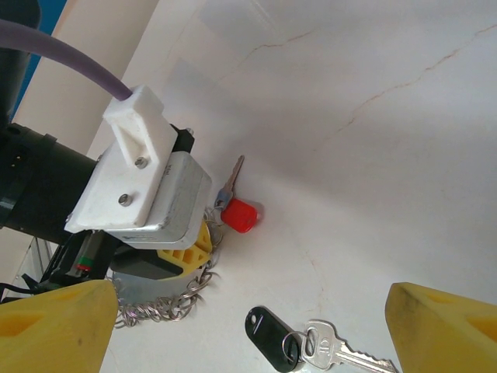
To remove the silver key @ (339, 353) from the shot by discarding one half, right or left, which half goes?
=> right
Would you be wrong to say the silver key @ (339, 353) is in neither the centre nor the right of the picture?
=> yes
